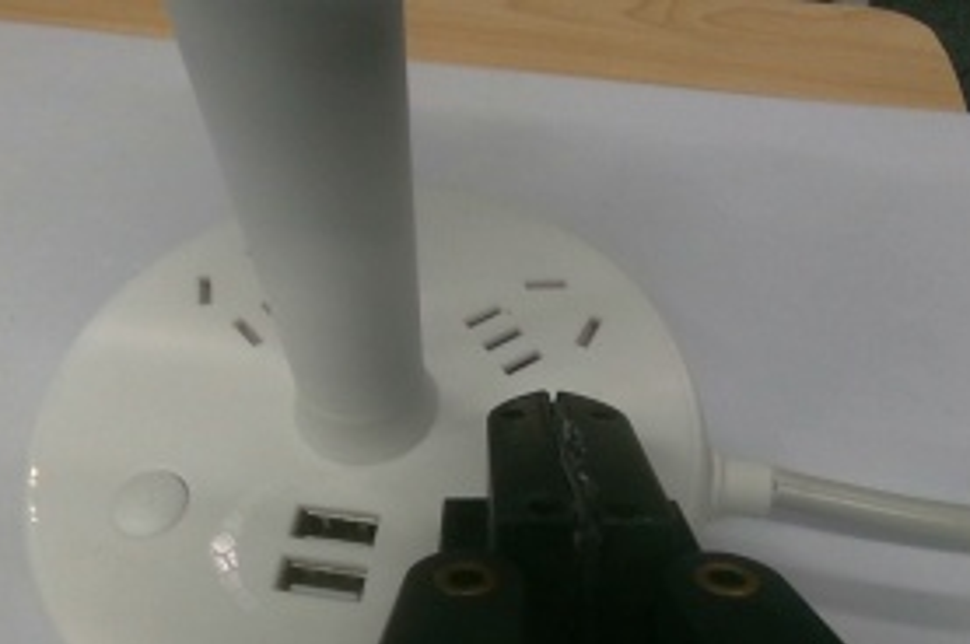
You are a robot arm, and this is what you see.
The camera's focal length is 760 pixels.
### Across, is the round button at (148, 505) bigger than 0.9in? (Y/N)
N.

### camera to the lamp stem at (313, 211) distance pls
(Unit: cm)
8.7cm.

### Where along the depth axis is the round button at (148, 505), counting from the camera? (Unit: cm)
12.3cm.

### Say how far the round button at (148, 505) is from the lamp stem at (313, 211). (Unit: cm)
6.2cm.

